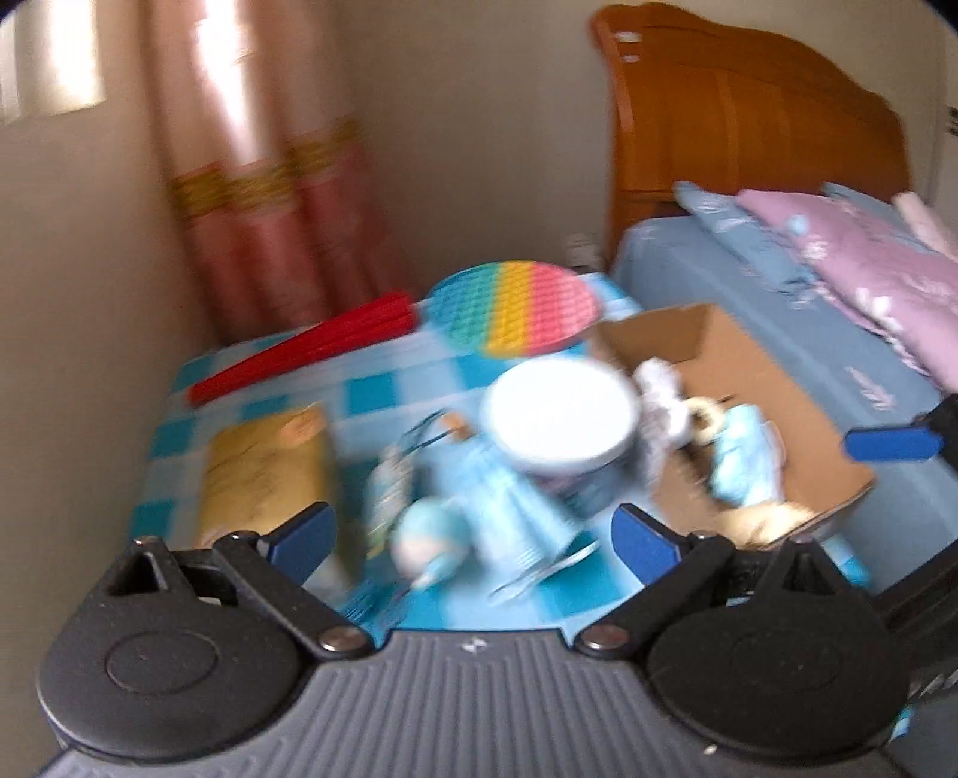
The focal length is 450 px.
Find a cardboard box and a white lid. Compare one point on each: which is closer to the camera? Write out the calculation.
Cardboard box: pixel (717, 358), depth ≈ 37.7 cm
White lid: pixel (560, 414), depth ≈ 27.8 cm
Compare the depths: 27.8 < 37.7
Closer: white lid
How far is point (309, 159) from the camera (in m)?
0.529
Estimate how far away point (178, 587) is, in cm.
6.5
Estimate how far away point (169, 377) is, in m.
0.449
